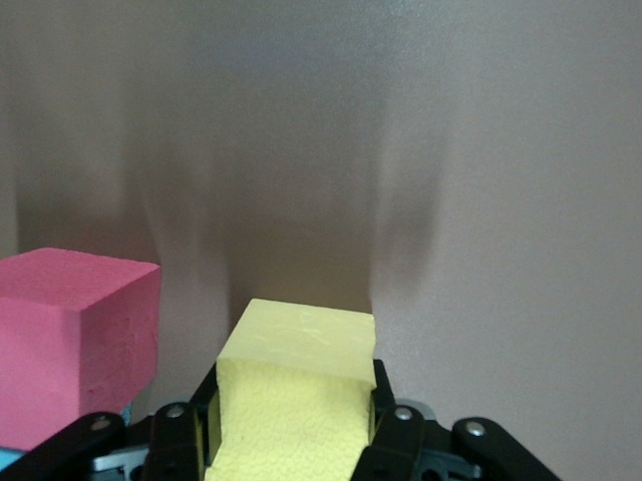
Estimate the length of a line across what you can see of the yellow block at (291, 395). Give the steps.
True size ≈ 5.1 cm
Edge pixels: (218, 388), (369, 403)
Size in the image = √((369 − 218)² + (403 − 388)²) = 152 px
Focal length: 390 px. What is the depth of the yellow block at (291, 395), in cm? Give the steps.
Distance from the camera = focal length × true size ÷ size in the image = 390 × 5.1 ÷ 152 = 13.1 cm
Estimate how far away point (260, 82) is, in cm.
17.1
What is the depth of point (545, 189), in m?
0.175
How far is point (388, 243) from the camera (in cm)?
18.2
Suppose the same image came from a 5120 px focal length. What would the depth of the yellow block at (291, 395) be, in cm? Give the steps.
Distance from the camera = focal length × true size ÷ size in the image = 5120 × 5.1 ÷ 152 = 171.8 cm
